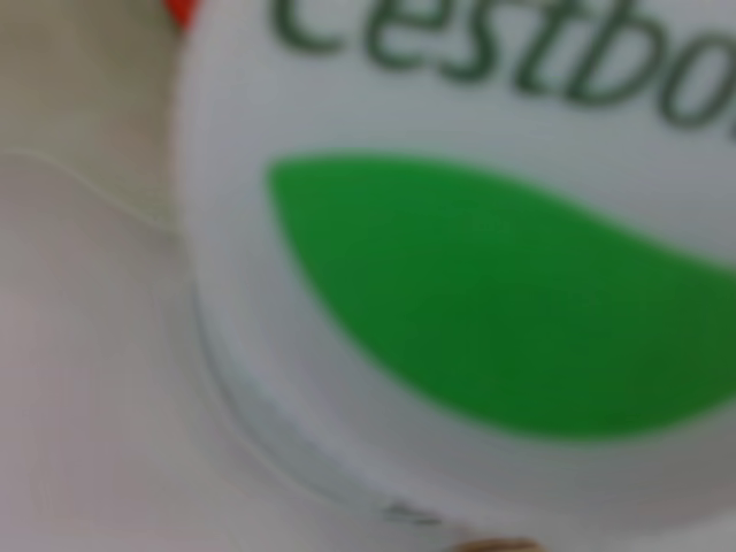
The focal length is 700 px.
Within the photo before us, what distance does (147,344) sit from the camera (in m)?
0.203

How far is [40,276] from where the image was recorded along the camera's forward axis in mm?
205

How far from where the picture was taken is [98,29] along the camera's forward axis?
21.1 centimetres

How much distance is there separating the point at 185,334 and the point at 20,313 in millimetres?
48

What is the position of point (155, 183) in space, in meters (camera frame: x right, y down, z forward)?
(-0.060, -0.028, 0.207)

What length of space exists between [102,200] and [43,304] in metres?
0.034

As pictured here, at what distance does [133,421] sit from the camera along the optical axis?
7.91 inches

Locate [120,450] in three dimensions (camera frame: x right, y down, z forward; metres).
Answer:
(-0.068, 0.048, 0.200)

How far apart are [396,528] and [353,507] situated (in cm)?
1.3

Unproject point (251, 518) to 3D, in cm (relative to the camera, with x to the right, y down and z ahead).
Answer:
(-3.1, 6.7, 19.8)

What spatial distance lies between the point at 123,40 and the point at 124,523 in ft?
0.460

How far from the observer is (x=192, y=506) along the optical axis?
0.651 ft

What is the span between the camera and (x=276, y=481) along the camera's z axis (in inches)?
7.84

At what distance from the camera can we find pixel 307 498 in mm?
199

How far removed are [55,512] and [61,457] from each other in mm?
15

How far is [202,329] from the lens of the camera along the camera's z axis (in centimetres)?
20.4

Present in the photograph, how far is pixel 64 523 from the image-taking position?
7.78 inches
